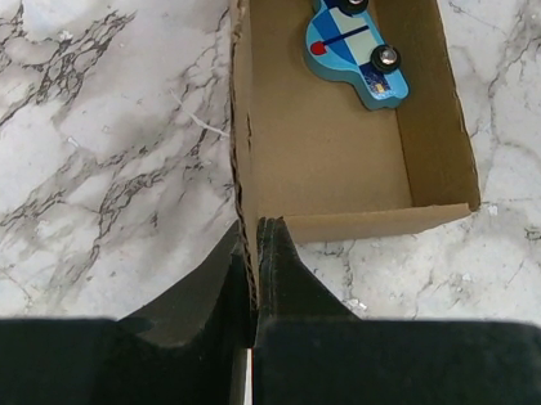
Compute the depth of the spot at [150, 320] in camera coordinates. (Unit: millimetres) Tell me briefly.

About 77 mm from the camera.

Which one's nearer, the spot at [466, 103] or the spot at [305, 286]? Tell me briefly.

The closer one is the spot at [305, 286].

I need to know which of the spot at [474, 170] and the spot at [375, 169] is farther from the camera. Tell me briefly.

That would be the spot at [375, 169].

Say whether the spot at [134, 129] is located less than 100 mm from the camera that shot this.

nope

